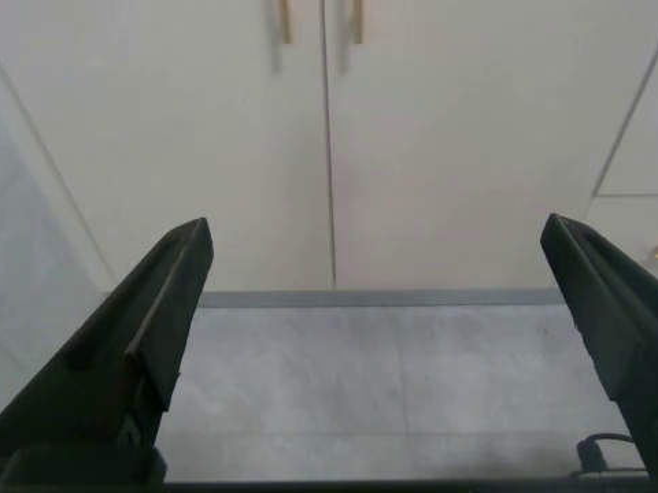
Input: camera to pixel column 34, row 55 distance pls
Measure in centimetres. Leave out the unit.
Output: 55
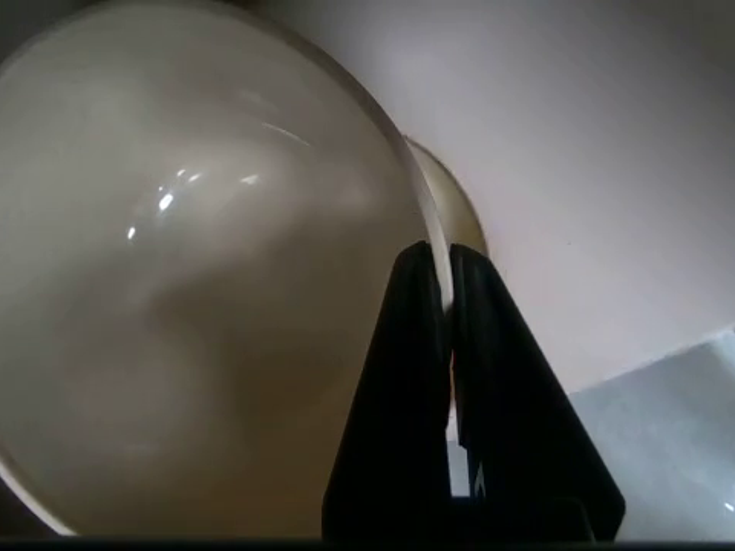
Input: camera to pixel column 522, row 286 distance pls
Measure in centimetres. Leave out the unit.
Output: 20
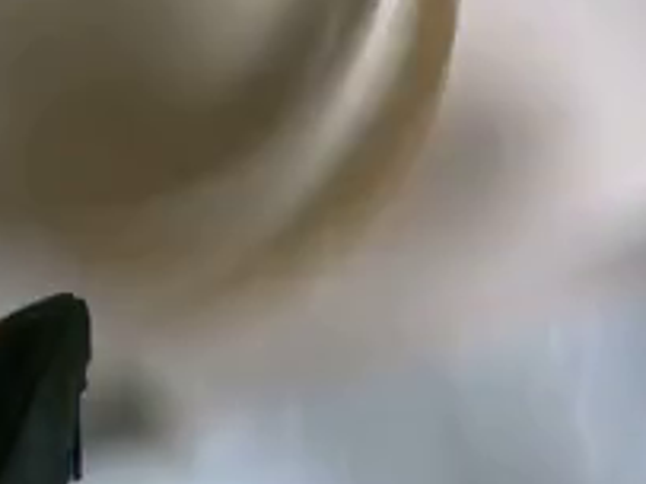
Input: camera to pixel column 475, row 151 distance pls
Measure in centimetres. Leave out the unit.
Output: 25
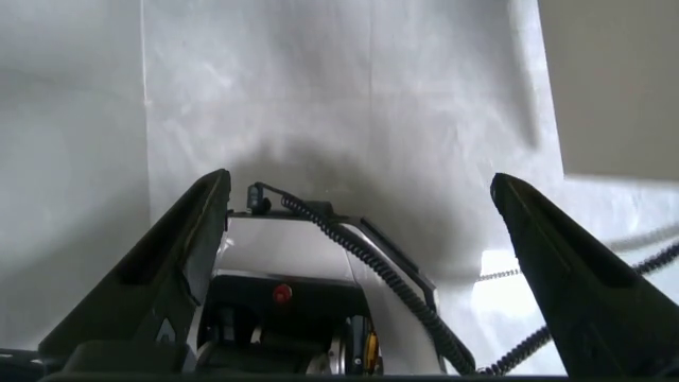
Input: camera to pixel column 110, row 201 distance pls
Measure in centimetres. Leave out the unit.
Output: 79
